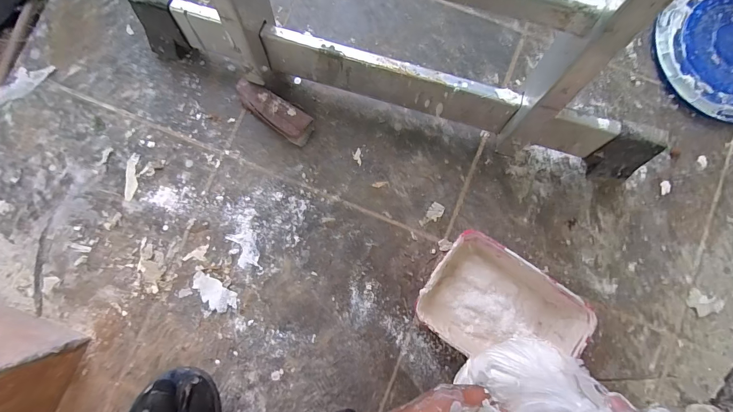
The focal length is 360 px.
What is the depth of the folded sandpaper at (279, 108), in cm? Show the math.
Opposite edges: (236, 84), (310, 135)
Actual size ≈ 11.2 cm
Size in the image = sqrt((310 - 236)^2 + (135 - 84)^2) = 90 px
Depth = focal length * actual size / size in the image = 360 * 11.2 / 90 = 44.8 cm
